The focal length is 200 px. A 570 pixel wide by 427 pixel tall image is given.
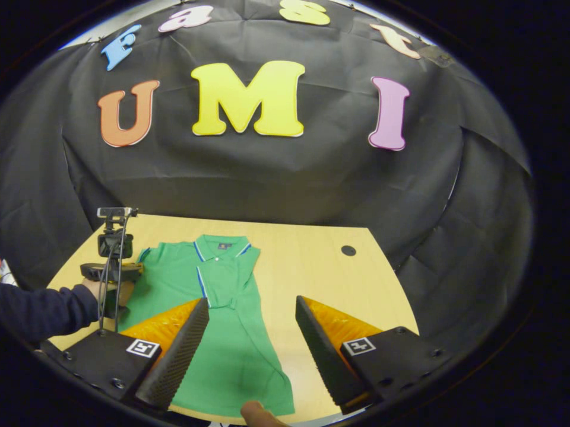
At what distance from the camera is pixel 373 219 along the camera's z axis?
76.6 cm

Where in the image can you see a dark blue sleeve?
(40, 311)

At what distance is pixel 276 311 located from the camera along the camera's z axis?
388 mm

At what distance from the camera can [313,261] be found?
56.9 cm

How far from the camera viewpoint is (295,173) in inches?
24.76

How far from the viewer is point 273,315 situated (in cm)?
37.5

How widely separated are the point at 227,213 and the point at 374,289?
591 millimetres

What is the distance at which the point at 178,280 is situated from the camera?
41.2cm

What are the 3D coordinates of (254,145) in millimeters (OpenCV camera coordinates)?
(-90, -249, 568)

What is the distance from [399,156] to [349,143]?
22.5cm

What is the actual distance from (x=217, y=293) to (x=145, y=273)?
227 millimetres

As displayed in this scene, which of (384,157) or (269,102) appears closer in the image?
(269,102)

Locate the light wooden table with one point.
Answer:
(319, 267)

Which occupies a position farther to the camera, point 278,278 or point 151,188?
point 151,188

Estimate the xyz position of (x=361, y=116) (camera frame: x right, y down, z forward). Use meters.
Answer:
(0.272, -0.362, 0.525)

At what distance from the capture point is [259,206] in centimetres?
69.6

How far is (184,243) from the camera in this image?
54.5 centimetres

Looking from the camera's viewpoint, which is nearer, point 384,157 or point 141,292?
point 141,292

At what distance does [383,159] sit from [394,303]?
54.1cm
